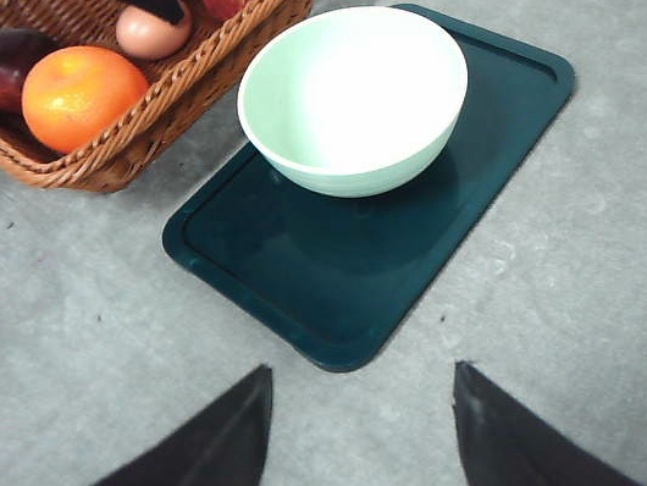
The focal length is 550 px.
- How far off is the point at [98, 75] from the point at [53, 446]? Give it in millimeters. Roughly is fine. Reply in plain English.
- approx 220 mm
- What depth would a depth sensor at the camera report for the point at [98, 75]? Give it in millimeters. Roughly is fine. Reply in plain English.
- That's 359 mm.
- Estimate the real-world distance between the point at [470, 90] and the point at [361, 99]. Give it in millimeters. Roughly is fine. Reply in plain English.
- About 78 mm.
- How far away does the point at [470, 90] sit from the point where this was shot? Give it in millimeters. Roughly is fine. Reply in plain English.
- The point at [470, 90] sits about 382 mm away.
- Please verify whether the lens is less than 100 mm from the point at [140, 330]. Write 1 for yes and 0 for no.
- 0
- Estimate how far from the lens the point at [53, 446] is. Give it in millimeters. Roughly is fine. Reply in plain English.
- It's about 308 mm away.
